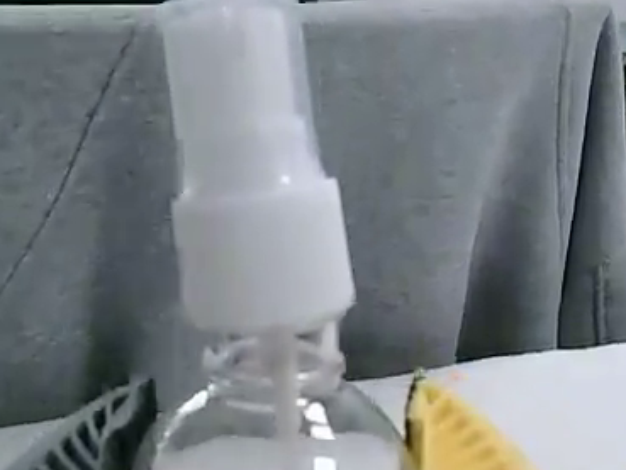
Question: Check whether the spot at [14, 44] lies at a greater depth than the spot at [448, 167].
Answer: Nope

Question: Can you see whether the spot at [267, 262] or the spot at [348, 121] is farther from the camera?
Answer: The spot at [348, 121] sits farther back.

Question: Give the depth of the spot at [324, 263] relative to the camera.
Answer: It's about 10.0 cm away.

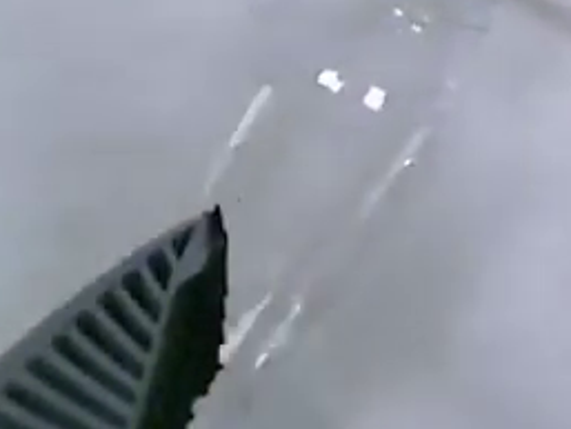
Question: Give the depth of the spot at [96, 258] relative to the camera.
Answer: It's about 22.3 cm away.

